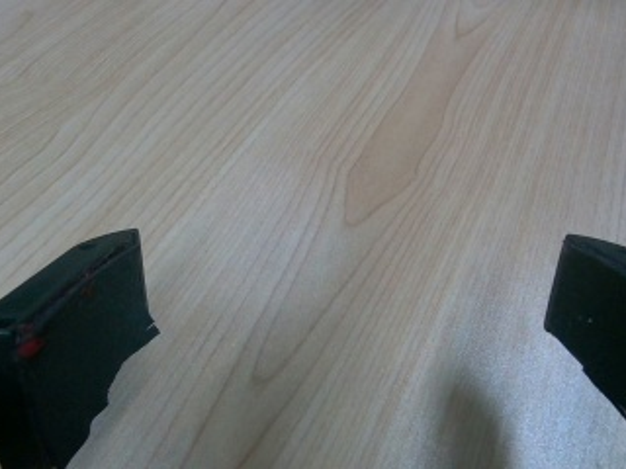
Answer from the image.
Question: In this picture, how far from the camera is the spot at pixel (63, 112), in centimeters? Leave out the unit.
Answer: 18.5

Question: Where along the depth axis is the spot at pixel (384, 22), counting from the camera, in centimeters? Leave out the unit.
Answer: 21.8

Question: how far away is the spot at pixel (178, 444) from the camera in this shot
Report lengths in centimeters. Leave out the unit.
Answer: 10.7

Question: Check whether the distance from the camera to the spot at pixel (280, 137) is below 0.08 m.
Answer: No.

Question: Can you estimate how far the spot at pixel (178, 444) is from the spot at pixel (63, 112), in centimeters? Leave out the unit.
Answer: 15.3

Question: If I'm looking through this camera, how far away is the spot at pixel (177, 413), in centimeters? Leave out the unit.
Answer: 11.1

